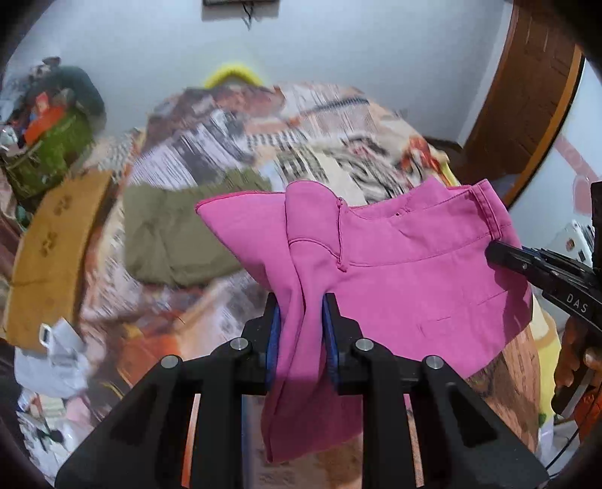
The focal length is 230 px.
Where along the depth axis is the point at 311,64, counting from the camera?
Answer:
1091 mm
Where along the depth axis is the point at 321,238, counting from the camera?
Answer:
129 mm
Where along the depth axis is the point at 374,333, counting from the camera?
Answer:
119 mm
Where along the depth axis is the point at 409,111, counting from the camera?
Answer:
1502 mm
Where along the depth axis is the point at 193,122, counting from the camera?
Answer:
480 mm
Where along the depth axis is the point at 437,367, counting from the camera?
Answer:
60 mm
